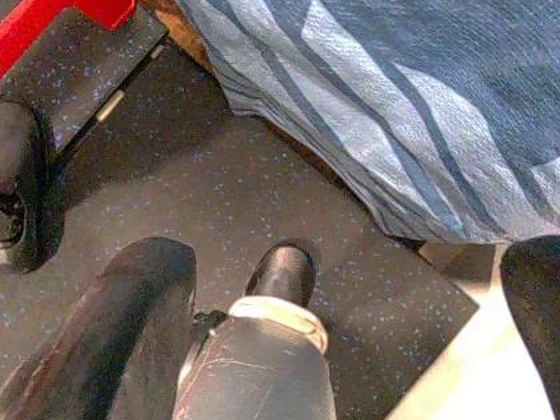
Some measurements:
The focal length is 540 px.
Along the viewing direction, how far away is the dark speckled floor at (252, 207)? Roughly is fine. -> Measured from the camera, the dark speckled floor at (252, 207) is 626 mm away.
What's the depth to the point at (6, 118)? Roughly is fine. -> Judging by eye, the point at (6, 118) is 596 mm from the camera.
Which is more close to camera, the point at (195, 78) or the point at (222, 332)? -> The nearer to the camera, of the point at (195, 78) and the point at (222, 332), is the point at (222, 332).
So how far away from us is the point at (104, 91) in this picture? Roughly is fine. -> In this image, the depth of the point at (104, 91) is roughly 611 mm.
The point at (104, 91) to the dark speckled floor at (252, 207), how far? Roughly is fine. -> The point at (104, 91) and the dark speckled floor at (252, 207) sit about 217 mm from each other.
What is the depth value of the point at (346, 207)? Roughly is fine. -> Seen from the camera, the point at (346, 207) lies at a depth of 623 mm.
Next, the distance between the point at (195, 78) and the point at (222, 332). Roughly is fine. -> In the real scene, the point at (195, 78) and the point at (222, 332) are separated by 429 mm, point to point.
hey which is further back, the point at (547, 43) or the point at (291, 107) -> Between the point at (547, 43) and the point at (291, 107), the more distant from the lens is the point at (291, 107).
